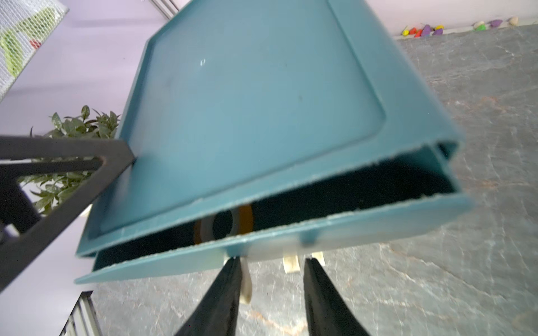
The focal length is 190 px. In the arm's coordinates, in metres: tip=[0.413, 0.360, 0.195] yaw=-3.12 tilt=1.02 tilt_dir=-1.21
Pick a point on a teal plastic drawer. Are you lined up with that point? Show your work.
Teal plastic drawer: pixel (284, 120)
Spot straight below the gripper: (339, 269)
Error right in the image ≈ 0.030 m, ignoring height (the point only appears left of the landing spot because of the viewpoint)
Error up in the image ≈ 0.046 m
Image right, in the arm's axes = (cos(yaw), sin(yaw)) = (cos(-3.12), sin(-3.12)) = (-1.000, -0.022)
Image up, in the arm's axes = (-sin(yaw), cos(yaw)) = (0.022, -1.000)
Move = error right × image right + error up × image up = 0.030 × (-1.000, -0.022) + 0.046 × (0.022, -1.000) = (-0.029, -0.047) m
Target = tip + move = (0.413, 0.360) + (-0.029, -0.047) = (0.384, 0.313) m
Distance to move = √((-0.029)² + (-0.047)²) = 0.055 m
Lined up (within 0.02 m)? 0.055 ≥ 0.02, so no
